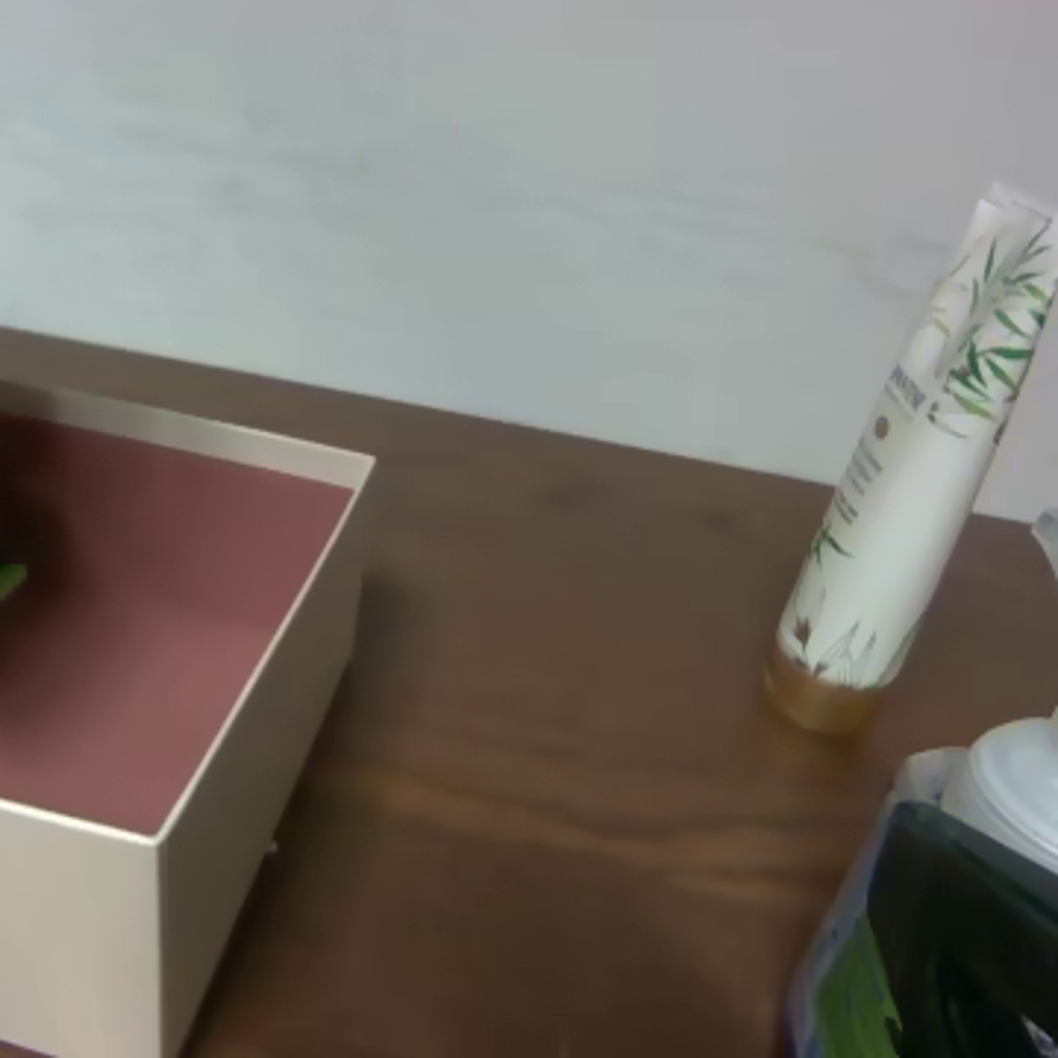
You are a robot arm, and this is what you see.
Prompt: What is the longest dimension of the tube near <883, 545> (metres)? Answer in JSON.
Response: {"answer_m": 0.204}

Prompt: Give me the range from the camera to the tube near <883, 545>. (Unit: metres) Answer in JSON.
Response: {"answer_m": 0.335}

